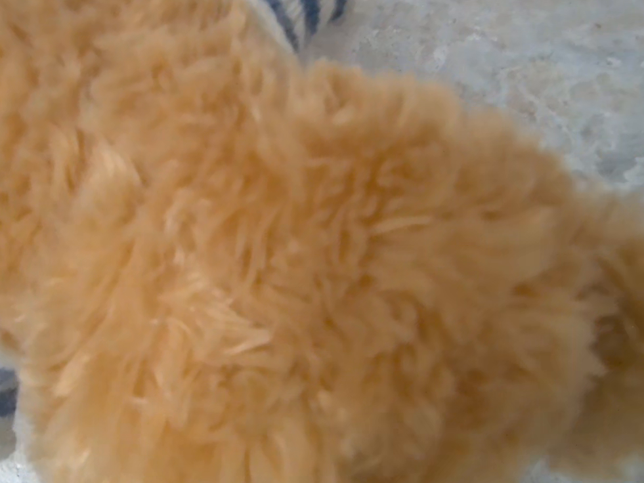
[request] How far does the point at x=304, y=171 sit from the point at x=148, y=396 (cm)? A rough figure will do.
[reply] approx 3 cm
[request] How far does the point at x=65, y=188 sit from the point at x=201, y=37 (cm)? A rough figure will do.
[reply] approx 3 cm
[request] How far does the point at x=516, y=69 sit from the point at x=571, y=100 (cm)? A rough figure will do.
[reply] approx 3 cm
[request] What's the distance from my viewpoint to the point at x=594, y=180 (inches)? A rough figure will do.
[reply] Roughly 10 in.
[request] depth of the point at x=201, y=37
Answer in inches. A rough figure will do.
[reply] Close to 3 in.
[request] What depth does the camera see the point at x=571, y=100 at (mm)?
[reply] The point at x=571, y=100 sits about 267 mm away.
